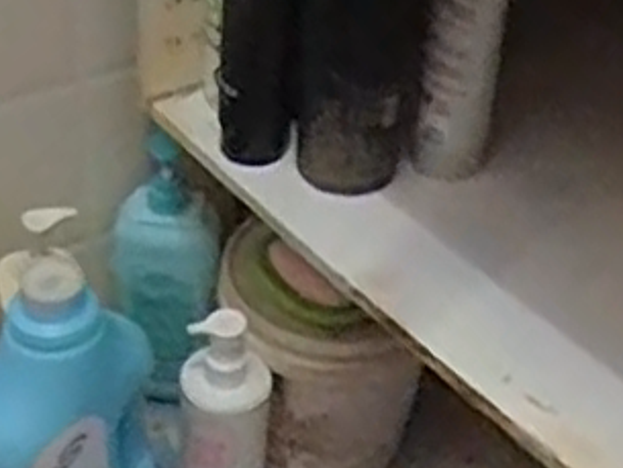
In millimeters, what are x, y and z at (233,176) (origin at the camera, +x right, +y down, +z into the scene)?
(-53, -39, 822)

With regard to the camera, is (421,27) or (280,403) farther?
(280,403)

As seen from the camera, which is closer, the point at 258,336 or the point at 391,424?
the point at 258,336

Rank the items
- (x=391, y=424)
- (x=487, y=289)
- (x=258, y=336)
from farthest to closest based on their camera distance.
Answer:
(x=391, y=424)
(x=258, y=336)
(x=487, y=289)

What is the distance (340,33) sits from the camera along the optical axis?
756 mm

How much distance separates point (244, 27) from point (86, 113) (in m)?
0.19

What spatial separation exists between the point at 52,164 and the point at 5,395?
0.749ft

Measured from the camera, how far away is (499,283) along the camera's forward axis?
72.6 centimetres

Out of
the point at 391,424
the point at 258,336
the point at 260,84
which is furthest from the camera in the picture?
the point at 391,424

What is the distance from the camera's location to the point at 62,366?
29.87 inches

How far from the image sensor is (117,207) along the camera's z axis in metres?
0.99

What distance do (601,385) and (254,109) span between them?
0.941 feet

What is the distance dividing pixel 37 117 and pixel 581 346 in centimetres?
44.4

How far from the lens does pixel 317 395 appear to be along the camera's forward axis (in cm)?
95.3

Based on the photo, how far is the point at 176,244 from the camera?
37.65 inches

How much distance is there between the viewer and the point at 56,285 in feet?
2.43

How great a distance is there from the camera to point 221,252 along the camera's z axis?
0.97m

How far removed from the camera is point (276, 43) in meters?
0.78

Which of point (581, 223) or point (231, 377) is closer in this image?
point (581, 223)

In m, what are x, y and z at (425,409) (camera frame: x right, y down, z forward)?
(0.093, 0.144, 1.018)

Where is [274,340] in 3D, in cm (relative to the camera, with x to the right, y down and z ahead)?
(-2.8, 7.8, 90.0)

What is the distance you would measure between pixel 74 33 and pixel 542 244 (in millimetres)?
379

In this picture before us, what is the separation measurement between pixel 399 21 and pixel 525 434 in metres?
0.26
